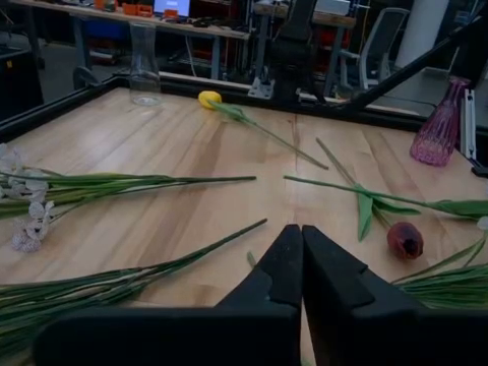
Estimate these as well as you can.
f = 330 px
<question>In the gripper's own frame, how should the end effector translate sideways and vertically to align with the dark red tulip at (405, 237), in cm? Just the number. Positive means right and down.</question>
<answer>11.9, 10.4</answer>
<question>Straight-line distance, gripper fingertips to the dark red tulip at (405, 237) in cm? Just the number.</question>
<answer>24.9</answer>
